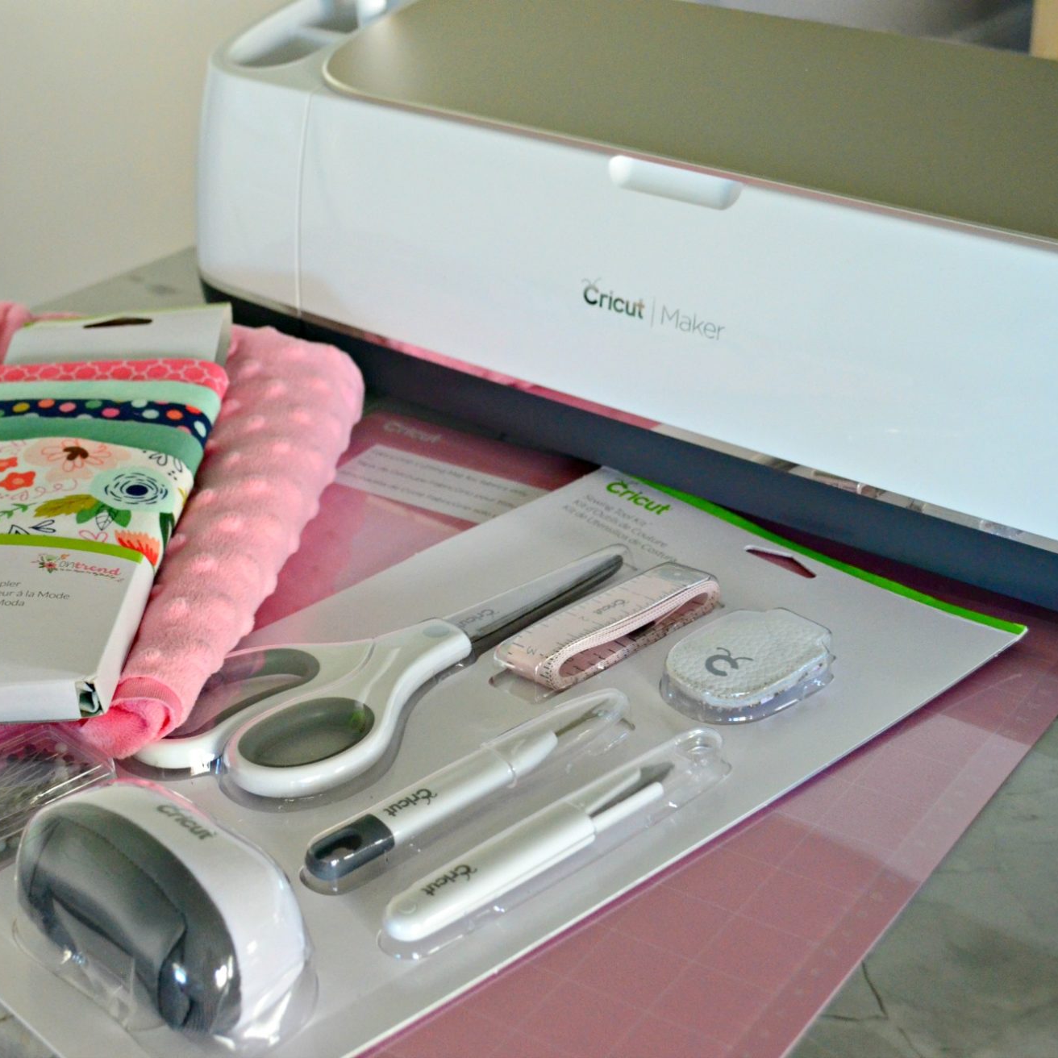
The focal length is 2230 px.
<question>Is the distance from the camera to the scissors at (347, 693) greater than the distance to point (513, 364)?
1) No
2) Yes</question>
<answer>1)</answer>
<question>How far does the camera sit from point (617, 620)?
1) 141 cm
2) 234 cm
3) 86 cm
4) 52 cm</question>
<answer>3)</answer>
<question>distance camera point (489, 439)
1) 49 cm
2) 11 cm
3) 23 cm
4) 103 cm</question>
<answer>4)</answer>
<question>distance from camera to point (729, 466)?
1) 23 cm
2) 46 cm
3) 11 cm
4) 92 cm</question>
<answer>4)</answer>
<question>Next, the distance between point (617, 620) and the scissors at (347, 693).
1) 11 cm
2) 8 cm</question>
<answer>1)</answer>
<question>Measure how far point (489, 439) and point (513, 364) are from each other.
1) 7 cm
2) 3 cm
3) 2 cm</question>
<answer>1)</answer>
